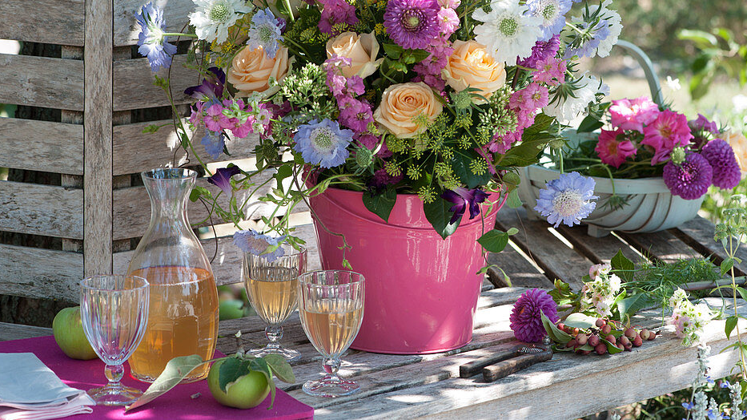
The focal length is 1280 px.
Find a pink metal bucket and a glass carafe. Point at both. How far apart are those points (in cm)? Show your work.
Pink metal bucket: at (405, 271), depth ≈ 156.0 cm
Glass carafe: at (174, 281), depth ≈ 146.9 cm
Gap in the image plane ≈ 26.4 cm
Depth gap = 156.0 - 146.9 = 9.1 cm
Straight-line distance = √(gap in the image plane² + depth gap²) = √(26.4² + 9.1²) = 27.9 cm
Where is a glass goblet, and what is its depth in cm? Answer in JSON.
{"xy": [114, 329], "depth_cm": 137.8}
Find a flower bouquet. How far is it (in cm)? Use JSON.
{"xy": [394, 75], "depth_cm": 149.6}
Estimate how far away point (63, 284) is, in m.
1.69
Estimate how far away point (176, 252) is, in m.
1.49
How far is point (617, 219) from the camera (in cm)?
196.9
